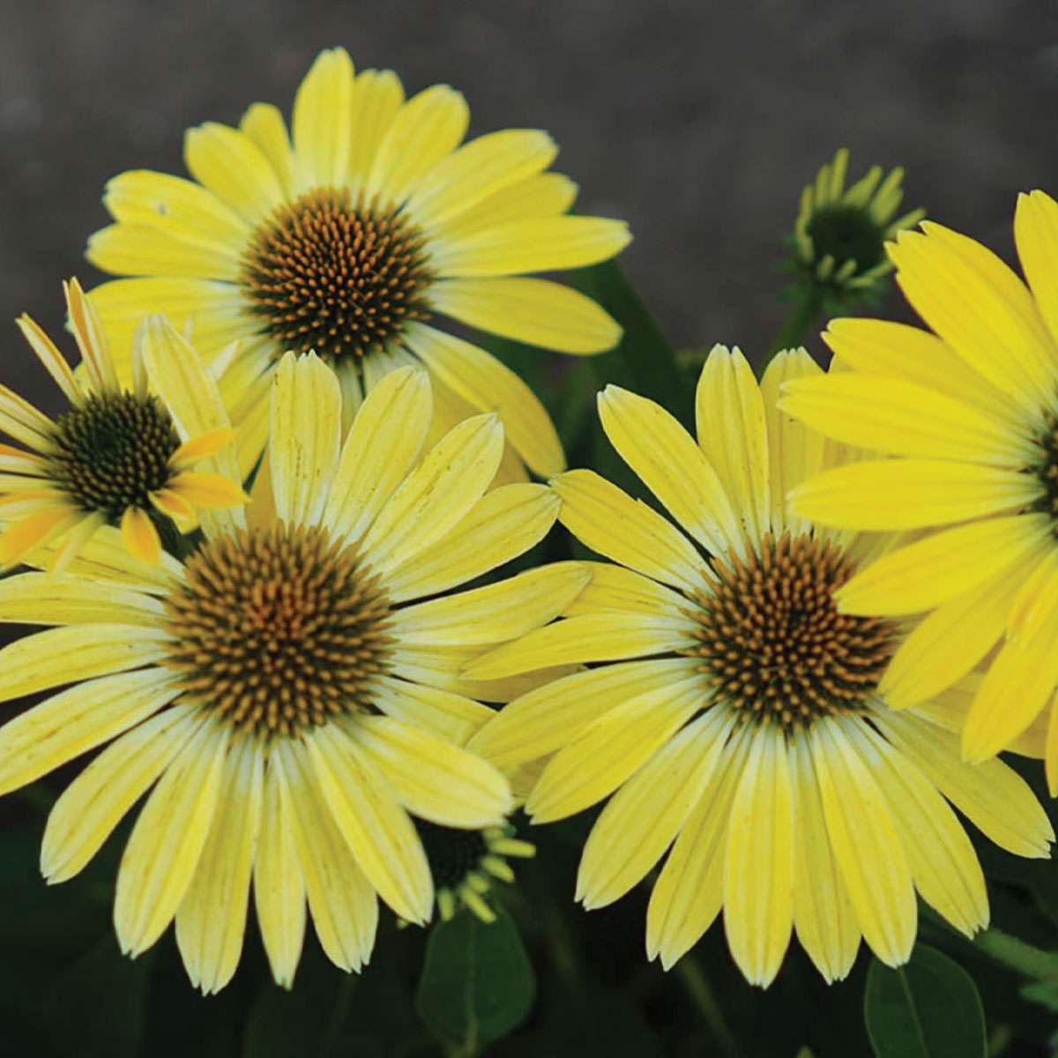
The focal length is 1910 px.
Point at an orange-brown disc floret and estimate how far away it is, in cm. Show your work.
Location: (277, 629)
Edges: (167, 614), (391, 642)
Apparent span = √((391 − 167)² + (642 − 614)²) = 226 px
Physical span ≈ 3.3 cm
Distance from the camera = focal length × physical span / apparent span = 1910 × 3.3 / 226 = 27.9 cm
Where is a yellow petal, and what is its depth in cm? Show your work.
Location: (223, 873)
Edges: (202, 994), (250, 737)
Apparent span = √((250 − 202)² + (994 − 737)²) = 261 px
Physical span ≈ 3.6 cm
Distance from the camera = focal length × physical span / apparent span = 1910 × 3.6 / 261 = 26.3 cm
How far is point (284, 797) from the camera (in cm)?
27.0
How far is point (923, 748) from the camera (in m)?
0.272
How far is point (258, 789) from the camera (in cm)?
27.1
